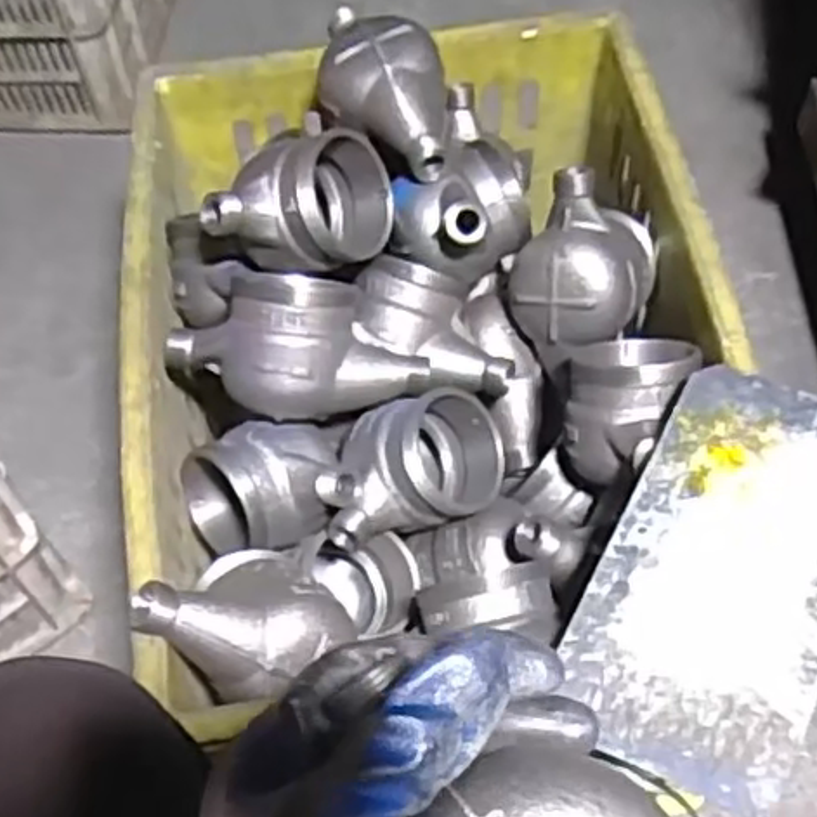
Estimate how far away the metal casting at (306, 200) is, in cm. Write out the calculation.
Edge pixels: (200, 206), (392, 206)
True span ≈ 12.1 cm
Span in the image = 392 - 200 = 192 px
Focal length ≈ 1070 px
Distance = focal length · true span / span in the image = 1070 · 12.1 / 192 = 67.4 cm
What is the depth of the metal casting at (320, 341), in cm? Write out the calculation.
Edge pixels: (166, 336), (507, 366)
True span ≈ 21.6 cm
Span in the image = √((507 - 166)² + (366 - 336)²) = 342 px
Distance = focal length · true span / span in the image = 1070 · 21.6 / 342 = 67.6 cm
